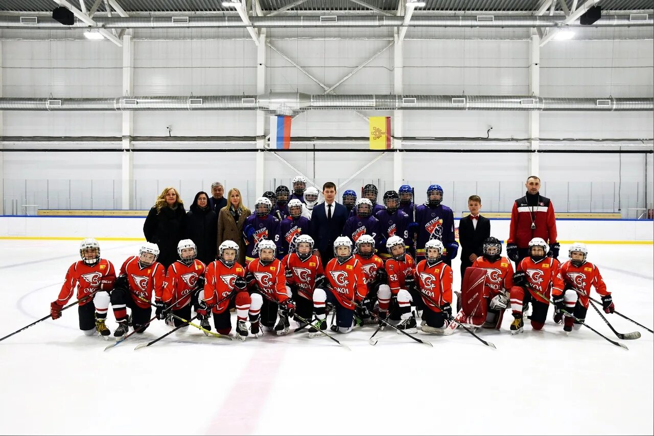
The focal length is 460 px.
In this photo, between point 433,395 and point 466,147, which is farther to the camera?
point 466,147

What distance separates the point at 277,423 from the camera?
2357 millimetres

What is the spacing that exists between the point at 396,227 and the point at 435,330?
1192 mm

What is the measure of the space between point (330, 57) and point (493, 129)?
6147mm

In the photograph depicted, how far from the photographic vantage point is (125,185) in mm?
15953

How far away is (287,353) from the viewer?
3.52 m

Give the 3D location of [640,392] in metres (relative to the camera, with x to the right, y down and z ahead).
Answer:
(1.70, 0.94, 2.49)

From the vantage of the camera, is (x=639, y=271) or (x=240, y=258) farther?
(x=639, y=271)

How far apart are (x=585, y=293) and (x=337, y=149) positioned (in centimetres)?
1216

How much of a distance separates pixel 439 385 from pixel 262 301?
177cm

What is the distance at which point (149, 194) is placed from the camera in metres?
16.1

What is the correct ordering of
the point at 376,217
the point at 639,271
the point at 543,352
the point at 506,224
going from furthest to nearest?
the point at 506,224 > the point at 639,271 > the point at 376,217 > the point at 543,352

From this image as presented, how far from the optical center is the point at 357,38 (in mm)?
15734

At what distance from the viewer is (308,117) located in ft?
51.9

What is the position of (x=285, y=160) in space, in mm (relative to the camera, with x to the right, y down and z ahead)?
(-1432, -1986, 15789)

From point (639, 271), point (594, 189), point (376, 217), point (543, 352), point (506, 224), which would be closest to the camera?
point (543, 352)

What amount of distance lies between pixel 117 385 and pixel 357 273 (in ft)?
7.06

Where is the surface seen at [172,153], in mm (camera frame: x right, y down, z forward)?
(-5425, -2259, 16109)

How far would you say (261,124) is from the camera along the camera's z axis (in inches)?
615

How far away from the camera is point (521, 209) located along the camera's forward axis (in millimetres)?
4770

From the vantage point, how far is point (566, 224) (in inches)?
506

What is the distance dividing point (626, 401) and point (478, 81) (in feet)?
49.3
